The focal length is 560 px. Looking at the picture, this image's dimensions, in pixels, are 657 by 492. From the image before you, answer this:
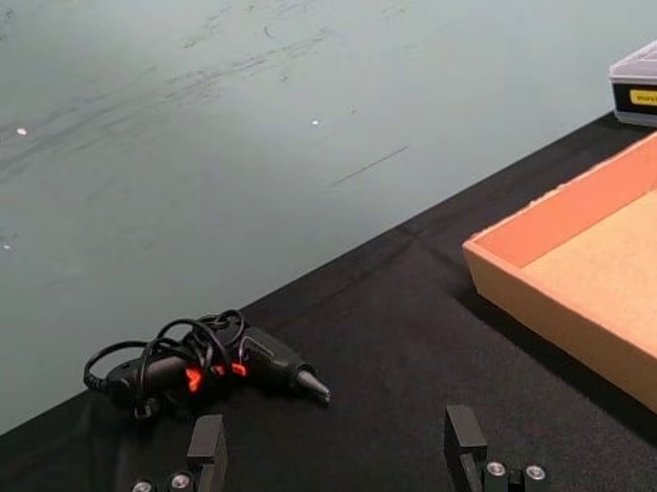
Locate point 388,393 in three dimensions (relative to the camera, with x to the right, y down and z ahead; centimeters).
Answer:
(3.4, 8.4, 32.8)

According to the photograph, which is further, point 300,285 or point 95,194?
point 95,194

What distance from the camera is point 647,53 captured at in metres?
0.487

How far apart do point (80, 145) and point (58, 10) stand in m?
0.149

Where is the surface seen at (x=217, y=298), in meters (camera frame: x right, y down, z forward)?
(-0.151, 0.071, 0.764)

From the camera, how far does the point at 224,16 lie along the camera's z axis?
0.635 meters

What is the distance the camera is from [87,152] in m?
0.641

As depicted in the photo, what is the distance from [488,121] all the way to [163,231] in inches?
18.82

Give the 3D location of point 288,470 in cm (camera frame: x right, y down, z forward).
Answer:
(-2.1, 11.9, 30.5)

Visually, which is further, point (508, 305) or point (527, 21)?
point (527, 21)

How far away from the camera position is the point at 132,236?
2.277 ft

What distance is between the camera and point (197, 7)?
62.2cm

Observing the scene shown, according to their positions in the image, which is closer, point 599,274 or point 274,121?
point 599,274

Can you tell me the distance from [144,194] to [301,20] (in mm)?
288

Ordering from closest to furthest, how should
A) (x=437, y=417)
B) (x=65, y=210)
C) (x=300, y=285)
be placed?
(x=437, y=417) < (x=300, y=285) < (x=65, y=210)

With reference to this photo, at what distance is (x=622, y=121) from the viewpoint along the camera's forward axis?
0.504 m

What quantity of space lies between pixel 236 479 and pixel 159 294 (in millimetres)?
461

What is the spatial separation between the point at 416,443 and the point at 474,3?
24.68 inches

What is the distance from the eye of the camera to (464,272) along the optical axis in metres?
0.399

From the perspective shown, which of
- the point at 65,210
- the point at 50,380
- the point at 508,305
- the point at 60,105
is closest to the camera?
the point at 508,305

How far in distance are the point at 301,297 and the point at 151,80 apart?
353 mm

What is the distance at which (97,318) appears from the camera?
2.359 feet

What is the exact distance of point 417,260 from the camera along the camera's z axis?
432 mm
